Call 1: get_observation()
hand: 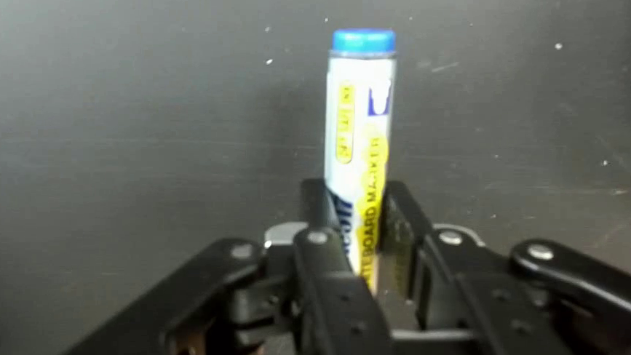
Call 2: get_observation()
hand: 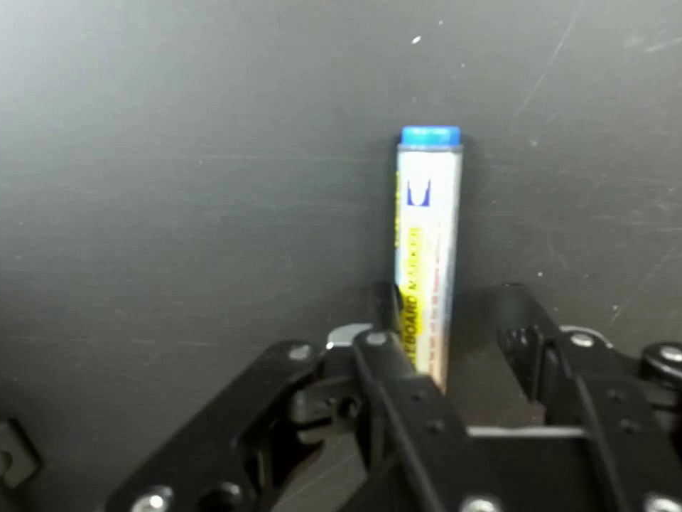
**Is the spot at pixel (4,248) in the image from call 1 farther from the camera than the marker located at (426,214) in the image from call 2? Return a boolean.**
true

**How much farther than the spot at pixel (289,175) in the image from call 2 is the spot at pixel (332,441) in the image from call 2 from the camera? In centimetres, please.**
~2.6 cm

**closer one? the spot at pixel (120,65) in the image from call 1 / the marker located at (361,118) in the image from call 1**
the marker located at (361,118) in the image from call 1

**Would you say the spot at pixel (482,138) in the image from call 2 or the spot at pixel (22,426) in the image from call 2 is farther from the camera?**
the spot at pixel (22,426) in the image from call 2

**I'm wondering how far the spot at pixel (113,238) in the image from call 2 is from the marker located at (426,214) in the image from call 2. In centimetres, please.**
~10.2 cm

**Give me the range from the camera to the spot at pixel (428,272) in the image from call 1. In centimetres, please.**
~13.0 cm

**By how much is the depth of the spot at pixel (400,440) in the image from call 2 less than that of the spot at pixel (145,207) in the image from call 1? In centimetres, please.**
14.5 cm

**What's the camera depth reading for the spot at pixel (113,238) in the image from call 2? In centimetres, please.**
~17.3 cm

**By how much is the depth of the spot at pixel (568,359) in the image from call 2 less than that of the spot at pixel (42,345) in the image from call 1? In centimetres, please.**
12.9 cm

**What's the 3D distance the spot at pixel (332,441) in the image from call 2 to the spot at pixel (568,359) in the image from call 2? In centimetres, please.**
~10.2 cm

